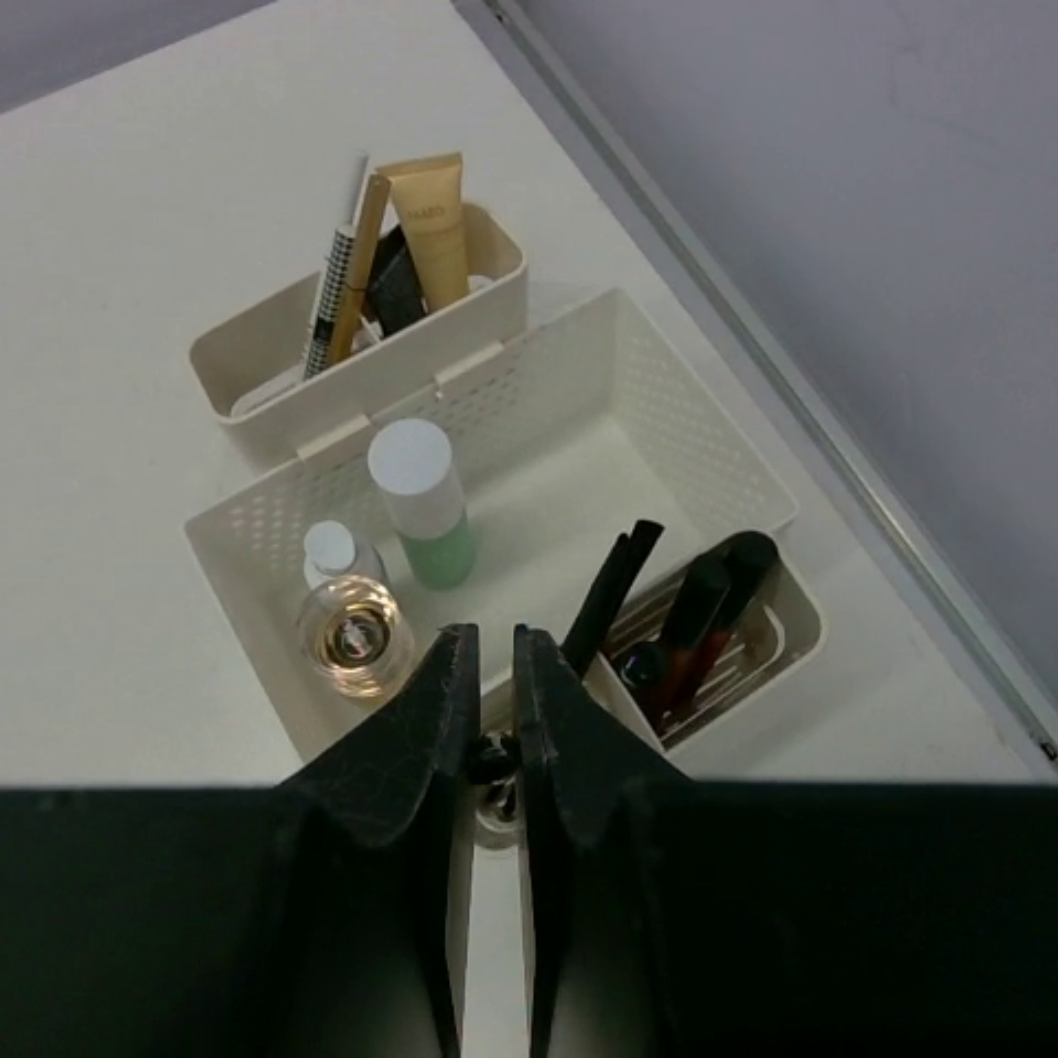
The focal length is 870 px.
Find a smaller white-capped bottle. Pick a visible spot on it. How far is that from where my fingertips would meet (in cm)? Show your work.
Where the fingertips would meet: pixel (495, 647), depth ≈ 14.9 cm
Smaller white-capped bottle: pixel (338, 552), depth ≈ 30.3 cm
Forward = object depth − fingertip depth = 30.3 − 14.9 = 15.4 cm
Right of the fingertips ≈ -5.4 cm
Down from the fingertips ≈ -1.2 cm
Distance = √(forward² + right² + down²) = √(15.4² + (-5.4)² + (-1.2)²) = 16.4 cm
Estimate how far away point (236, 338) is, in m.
0.32
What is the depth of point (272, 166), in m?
0.50
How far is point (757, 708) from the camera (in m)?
0.39
